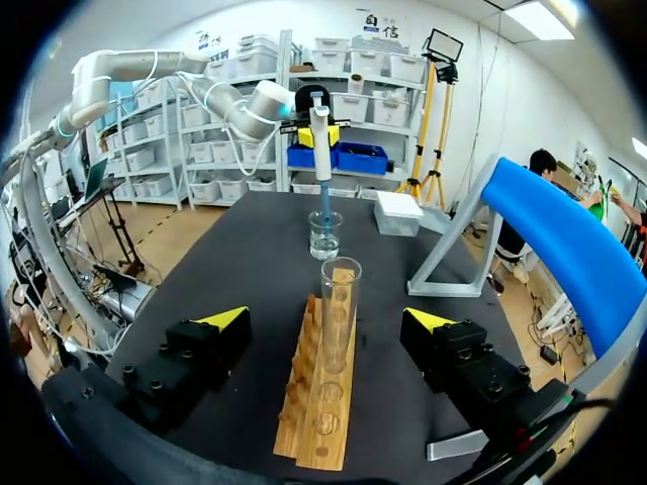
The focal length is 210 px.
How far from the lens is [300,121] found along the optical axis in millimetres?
360

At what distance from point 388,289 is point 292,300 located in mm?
171

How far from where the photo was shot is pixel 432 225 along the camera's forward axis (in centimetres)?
52.2

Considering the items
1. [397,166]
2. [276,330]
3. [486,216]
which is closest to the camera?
[276,330]

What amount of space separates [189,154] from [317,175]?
2.681 m

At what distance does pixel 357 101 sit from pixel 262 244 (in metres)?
1.416

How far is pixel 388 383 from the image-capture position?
0.221 metres

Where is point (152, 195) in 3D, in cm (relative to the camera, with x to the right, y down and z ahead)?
(-246.7, -57.1, 221.3)

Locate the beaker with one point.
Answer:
[326, 235]

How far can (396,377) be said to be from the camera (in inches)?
8.93

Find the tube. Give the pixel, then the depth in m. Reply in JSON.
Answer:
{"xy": [339, 308], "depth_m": 0.113}

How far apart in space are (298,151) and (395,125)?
836mm

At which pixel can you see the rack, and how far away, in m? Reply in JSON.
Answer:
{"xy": [321, 405], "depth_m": 0.136}

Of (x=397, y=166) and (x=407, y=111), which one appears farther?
(x=397, y=166)

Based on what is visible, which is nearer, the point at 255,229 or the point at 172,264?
the point at 255,229

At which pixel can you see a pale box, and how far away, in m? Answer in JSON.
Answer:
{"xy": [396, 212], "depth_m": 0.484}

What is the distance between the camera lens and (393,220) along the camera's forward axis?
0.496 meters

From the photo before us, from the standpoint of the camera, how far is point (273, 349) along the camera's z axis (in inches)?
10.26

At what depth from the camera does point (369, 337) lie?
0.283 meters

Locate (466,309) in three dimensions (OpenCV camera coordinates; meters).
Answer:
(0.257, 0.136, 0.317)

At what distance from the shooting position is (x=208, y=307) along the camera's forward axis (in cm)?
30.5
